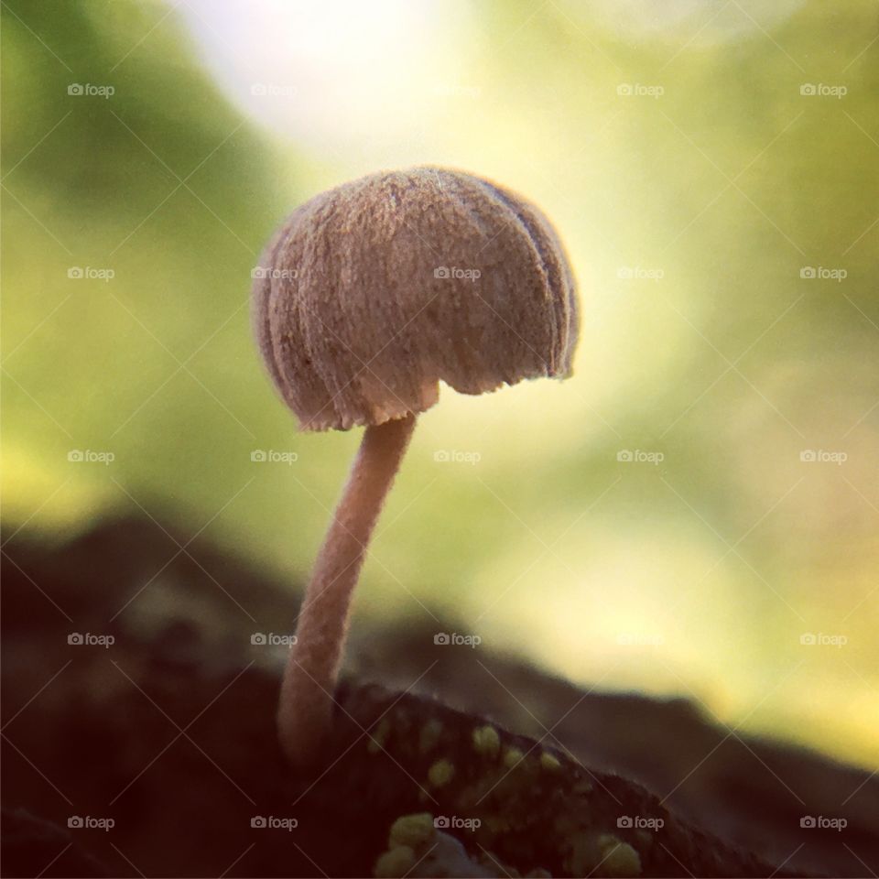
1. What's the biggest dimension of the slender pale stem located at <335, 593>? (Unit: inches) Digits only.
0.4
